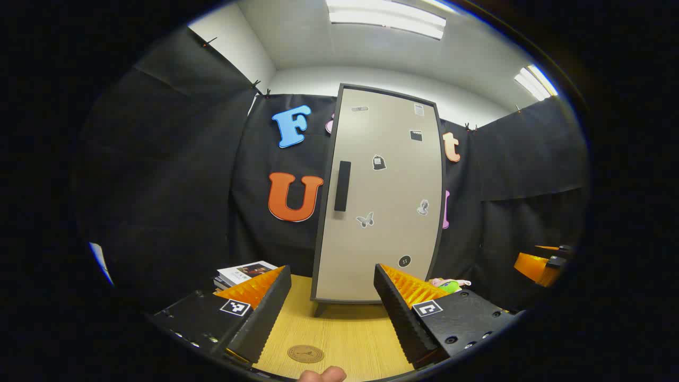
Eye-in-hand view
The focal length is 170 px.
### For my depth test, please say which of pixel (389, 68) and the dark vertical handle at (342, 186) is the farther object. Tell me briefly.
Pixel (389, 68) is farther.

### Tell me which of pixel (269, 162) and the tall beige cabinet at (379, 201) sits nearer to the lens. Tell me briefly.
It's the tall beige cabinet at (379, 201).

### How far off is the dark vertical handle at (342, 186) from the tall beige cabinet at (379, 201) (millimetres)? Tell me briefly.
Around 109 mm.

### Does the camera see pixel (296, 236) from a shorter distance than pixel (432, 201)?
No

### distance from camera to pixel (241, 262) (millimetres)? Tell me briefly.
It's about 825 mm away.

